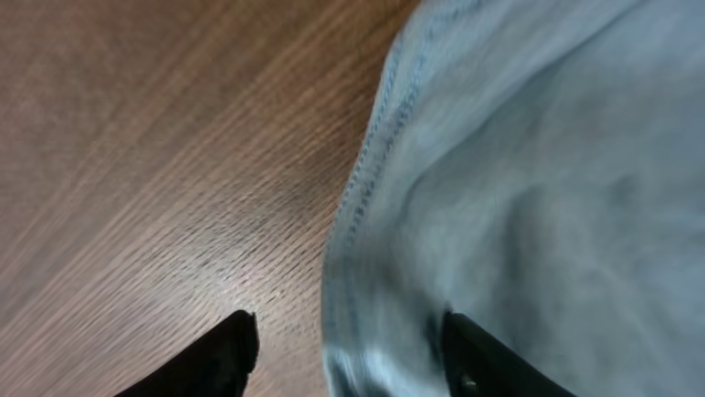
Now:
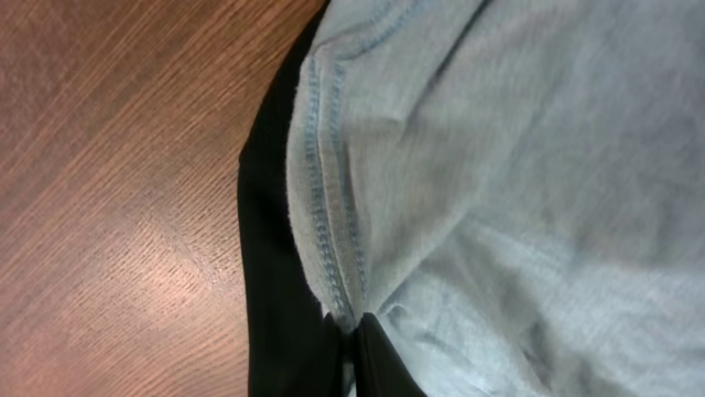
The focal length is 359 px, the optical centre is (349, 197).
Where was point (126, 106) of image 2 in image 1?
[179, 154]
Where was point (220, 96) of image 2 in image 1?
[304, 145]
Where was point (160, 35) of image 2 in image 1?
[226, 64]
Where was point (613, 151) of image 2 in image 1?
out of view
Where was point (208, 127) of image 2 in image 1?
[285, 185]
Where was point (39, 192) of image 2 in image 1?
[74, 252]
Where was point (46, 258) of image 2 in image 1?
[80, 330]
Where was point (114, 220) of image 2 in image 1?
[160, 292]
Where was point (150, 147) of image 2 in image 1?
[208, 206]
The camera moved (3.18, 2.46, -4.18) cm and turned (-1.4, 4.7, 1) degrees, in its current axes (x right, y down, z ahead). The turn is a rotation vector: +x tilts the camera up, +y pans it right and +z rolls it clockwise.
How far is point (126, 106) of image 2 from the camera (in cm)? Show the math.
Same point in image 1: (179, 154)
Lens distortion: small
Corrected for the turn = (179, 154) rotated by (1.4, -4.7, -1) degrees = (140, 146)
Disparity in y = 146 - 106 = 40 px
Pixels from centre = 146 - 197 = -51 px
Depth = (focal length * move down - pixels from centre * move ahead) / disparity = (359 * 2.46 - (-51) * (-4.18)) / 40 = (883.14 - 213.18) / 40 = 669.96 / 40 = 16.7 cm
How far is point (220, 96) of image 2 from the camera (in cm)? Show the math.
Same point in image 1: (304, 145)
Lens distortion: small
Corrected for the turn = (304, 145) rotated by (1.4, -4.7, -1) degrees = (272, 136)
Disparity in x = 272 - 220 = 52 px
Pixels from centre = 272 - 349 = -77 px
Depth = (focal length * move right - pixels from centre * move ahead) / disparity = (359 * 3.18 - (-77) * (-4.18)) / 52 = (1141.62 - 321.86) / 52 = 819.76 / 52 = 15.8 cm
